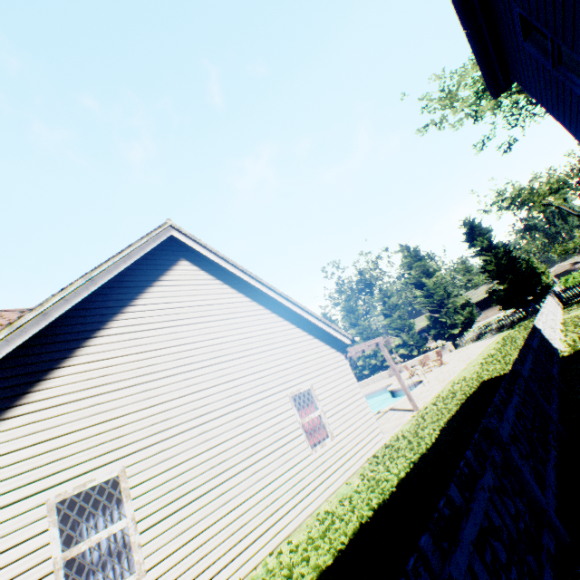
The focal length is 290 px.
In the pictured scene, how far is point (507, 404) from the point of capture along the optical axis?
4.19m

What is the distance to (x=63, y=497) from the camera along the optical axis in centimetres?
429

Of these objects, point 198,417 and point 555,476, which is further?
point 198,417

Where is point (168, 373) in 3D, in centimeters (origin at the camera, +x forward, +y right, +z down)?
(616, -259, 178)

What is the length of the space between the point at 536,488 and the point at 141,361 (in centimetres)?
640

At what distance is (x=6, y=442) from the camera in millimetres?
4230

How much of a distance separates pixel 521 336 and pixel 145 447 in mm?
21573

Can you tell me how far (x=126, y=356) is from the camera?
583 cm

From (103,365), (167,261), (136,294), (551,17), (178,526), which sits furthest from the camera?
(167,261)

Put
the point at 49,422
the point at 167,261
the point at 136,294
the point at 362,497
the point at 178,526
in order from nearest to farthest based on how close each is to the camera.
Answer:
the point at 49,422 < the point at 178,526 < the point at 362,497 < the point at 136,294 < the point at 167,261

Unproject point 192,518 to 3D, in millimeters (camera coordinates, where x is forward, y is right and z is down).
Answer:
(5117, -1719, 4038)

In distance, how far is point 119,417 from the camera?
5230 mm

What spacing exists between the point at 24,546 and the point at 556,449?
7716 millimetres

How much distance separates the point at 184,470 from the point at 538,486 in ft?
17.7

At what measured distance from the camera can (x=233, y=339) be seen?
25.1ft

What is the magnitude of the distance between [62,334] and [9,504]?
8.35ft

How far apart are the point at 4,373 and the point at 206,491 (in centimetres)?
395

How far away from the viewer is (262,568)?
5.18m

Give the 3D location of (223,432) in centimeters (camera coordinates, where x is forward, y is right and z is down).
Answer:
(623, -143, 307)

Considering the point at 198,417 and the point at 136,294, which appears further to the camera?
the point at 136,294

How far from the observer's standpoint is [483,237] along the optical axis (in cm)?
3095

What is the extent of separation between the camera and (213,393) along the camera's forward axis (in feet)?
21.5

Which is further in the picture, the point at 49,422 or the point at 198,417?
the point at 198,417
